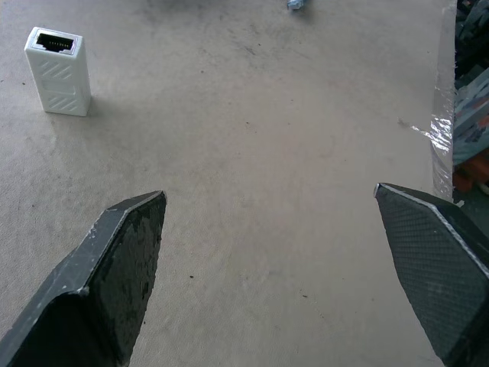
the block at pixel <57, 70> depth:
13.9 cm
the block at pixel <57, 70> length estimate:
4.0 cm
